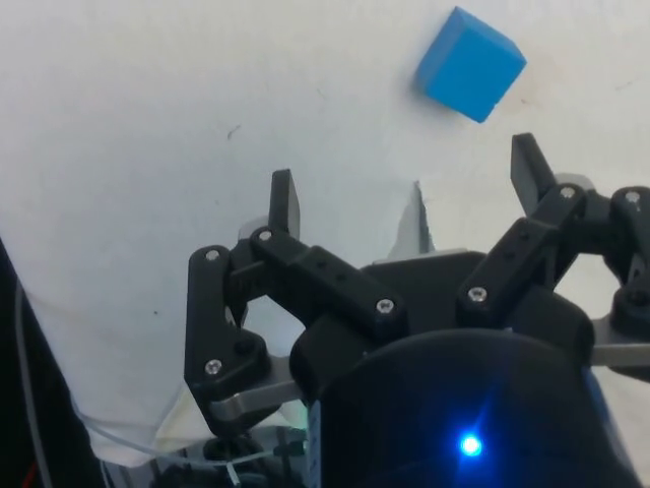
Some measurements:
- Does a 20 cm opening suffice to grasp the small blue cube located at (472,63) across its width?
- Yep.
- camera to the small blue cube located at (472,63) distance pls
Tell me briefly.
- About 40.4 cm from the camera.
